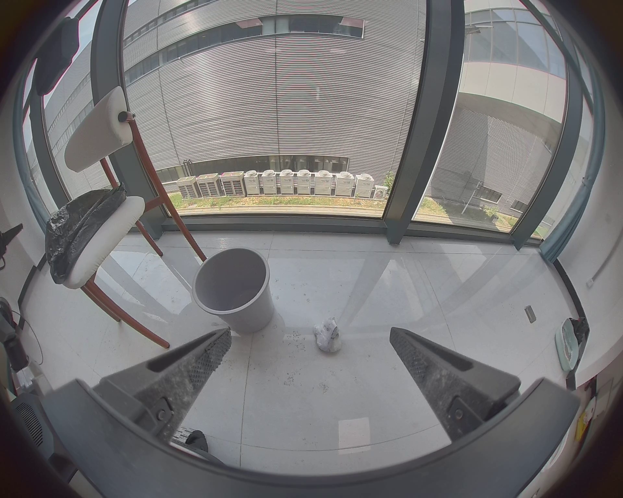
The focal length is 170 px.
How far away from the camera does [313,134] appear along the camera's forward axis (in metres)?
0.63

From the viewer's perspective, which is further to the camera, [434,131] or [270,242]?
[270,242]

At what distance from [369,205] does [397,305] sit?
20.72 inches

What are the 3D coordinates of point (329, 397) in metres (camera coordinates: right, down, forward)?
(0.055, 0.431, 0.386)

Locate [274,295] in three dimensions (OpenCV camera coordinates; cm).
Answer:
(-14.0, 17.9, 61.9)

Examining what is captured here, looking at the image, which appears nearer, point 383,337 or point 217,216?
point 383,337

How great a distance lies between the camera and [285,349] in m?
0.49

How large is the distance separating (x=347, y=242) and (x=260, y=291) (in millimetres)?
569

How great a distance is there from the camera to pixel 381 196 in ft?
2.68

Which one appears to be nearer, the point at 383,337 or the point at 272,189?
the point at 383,337

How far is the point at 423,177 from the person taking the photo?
1.805ft

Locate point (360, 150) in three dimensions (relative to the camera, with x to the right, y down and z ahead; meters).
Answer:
(0.219, -0.436, 0.664)

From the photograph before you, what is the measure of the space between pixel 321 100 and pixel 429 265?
90.3 cm

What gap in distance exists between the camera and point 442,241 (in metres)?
0.85

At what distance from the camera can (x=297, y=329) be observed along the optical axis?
0.53 m

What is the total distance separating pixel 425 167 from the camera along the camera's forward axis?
1.717ft

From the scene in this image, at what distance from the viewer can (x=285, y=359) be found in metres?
0.46

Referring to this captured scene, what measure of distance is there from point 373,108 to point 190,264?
107.3cm

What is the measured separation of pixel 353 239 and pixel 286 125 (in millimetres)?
621

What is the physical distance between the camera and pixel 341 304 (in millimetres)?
603

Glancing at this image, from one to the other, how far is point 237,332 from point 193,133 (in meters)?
0.87
